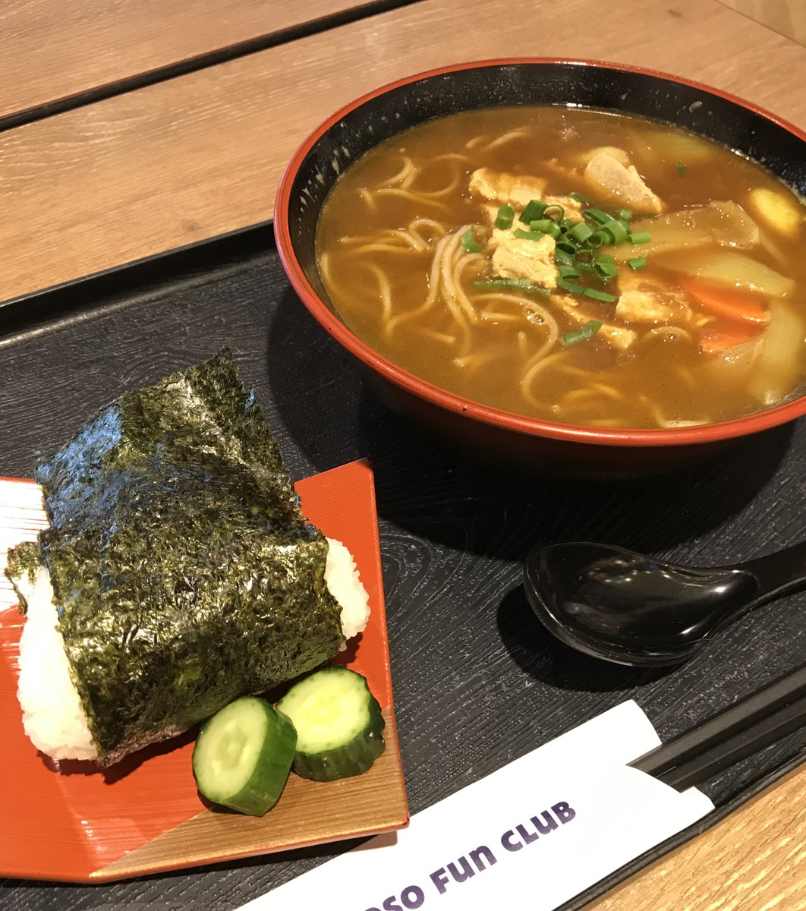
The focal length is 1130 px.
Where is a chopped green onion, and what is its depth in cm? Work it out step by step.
Pixel: (513, 284)
Opposite edges: (474, 282), (550, 291)
Apparent size = sqrt((550 - 474)**2 + (291 - 282)**2) = 77 px
Actual size ~ 2.6 cm
Depth = focal length * actual size / apparent size = 1130 * 2.6 / 77 = 38.2 cm
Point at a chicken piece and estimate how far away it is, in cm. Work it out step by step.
Pixel: (606, 329)
Opposite edges: (551, 296), (632, 343)
Apparent size = sqrt((632 - 551)**2 + (343 - 296)**2) = 94 px
Actual size ~ 3.1 cm
Depth = focal length * actual size / apparent size = 1130 * 3.1 / 94 = 37.3 cm
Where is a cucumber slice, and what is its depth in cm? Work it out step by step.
Pixel: (244, 755)
Opposite edges: (231, 808), (259, 698)
Apparent size = sqrt((259 - 231)**2 + (808 - 698)**2) = 114 px
Actual size ~ 2.9 cm
Depth = focal length * actual size / apparent size = 1130 * 2.9 / 114 = 28.7 cm
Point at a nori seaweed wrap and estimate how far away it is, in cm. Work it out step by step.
Pixel: (181, 560)
Opposite edges: (181, 732), (184, 370)
Apparent size = sqrt((184 - 181)**2 + (732 - 370)**2) = 362 px
Actual size ~ 9.8 cm
Depth = focal length * actual size / apparent size = 1130 * 9.8 / 362 = 30.6 cm
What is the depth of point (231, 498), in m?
0.318
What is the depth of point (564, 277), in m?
0.379
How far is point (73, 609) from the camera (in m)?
0.296
